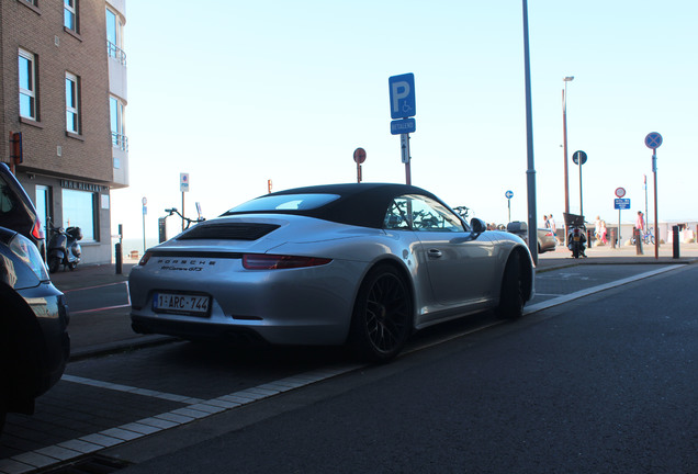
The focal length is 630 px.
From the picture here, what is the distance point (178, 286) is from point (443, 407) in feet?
6.55

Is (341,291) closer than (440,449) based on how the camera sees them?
No

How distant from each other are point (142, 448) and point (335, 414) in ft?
3.36

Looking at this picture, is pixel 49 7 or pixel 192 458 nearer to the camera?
pixel 192 458

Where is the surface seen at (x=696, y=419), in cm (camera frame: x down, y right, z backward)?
(95, 181, -327)

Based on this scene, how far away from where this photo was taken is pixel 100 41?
20.7 m

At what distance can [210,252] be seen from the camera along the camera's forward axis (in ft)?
14.1

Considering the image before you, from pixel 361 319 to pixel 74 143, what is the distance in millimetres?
16748

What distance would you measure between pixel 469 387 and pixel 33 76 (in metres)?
16.6

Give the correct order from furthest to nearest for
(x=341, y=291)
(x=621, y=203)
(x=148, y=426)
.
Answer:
(x=621, y=203) > (x=341, y=291) > (x=148, y=426)

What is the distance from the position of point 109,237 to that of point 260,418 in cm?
2018

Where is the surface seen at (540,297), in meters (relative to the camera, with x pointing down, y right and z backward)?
(0.86, 2.70, -8.85)

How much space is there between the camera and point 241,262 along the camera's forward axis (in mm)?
4133

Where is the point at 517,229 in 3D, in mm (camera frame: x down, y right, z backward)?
(-87, 2061, -7668)

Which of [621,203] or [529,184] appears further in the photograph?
[621,203]

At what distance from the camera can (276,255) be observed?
4.11 m

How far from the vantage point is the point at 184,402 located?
3746mm

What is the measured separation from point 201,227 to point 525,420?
2762 millimetres

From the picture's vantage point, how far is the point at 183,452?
2.90 metres

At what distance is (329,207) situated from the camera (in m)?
4.83

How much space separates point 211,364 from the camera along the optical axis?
4754mm

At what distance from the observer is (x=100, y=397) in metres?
3.85

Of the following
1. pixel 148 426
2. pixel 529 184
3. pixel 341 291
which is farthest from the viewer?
pixel 529 184
